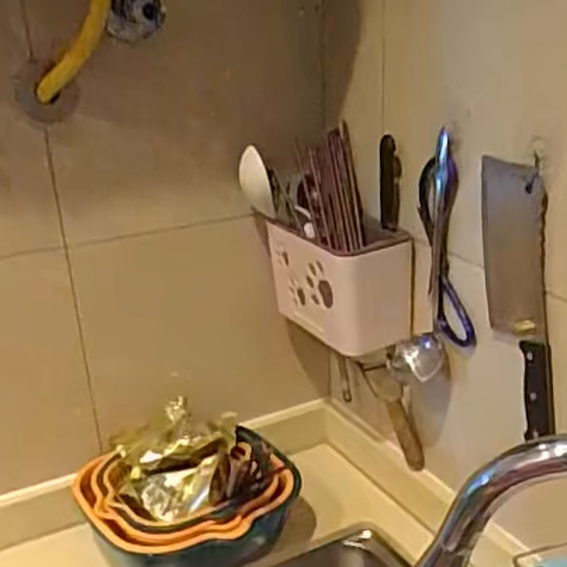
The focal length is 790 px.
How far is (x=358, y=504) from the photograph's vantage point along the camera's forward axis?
1043 millimetres

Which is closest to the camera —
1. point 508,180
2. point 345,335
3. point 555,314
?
point 508,180

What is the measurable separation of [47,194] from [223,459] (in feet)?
1.205

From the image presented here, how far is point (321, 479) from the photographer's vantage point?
3.591 feet

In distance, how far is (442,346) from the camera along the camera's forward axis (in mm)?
874

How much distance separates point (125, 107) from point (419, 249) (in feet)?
1.292

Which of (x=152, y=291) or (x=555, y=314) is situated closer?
(x=555, y=314)

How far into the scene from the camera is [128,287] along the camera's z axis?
112.4cm

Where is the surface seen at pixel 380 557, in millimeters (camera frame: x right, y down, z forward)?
(124, 352, 976)

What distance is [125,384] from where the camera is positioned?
1.176 metres

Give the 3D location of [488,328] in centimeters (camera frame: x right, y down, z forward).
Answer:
(21.3, 4.7, 80.6)

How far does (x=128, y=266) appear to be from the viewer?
1111 millimetres

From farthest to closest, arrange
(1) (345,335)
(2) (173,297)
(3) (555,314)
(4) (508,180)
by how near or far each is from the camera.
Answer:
(2) (173,297) > (1) (345,335) > (3) (555,314) > (4) (508,180)

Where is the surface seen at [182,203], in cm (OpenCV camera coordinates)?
(-12.8, -10.0, 104.5)

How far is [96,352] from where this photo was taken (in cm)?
116.2

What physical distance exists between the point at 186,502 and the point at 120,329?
13.42 inches

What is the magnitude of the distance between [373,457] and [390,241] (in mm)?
328

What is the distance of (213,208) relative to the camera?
1031 millimetres

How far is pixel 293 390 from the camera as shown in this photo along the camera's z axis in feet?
3.754

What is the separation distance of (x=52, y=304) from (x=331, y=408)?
1.343 ft

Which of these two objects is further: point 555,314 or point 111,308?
point 111,308

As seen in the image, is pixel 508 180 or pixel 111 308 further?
pixel 111 308

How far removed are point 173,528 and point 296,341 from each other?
346mm
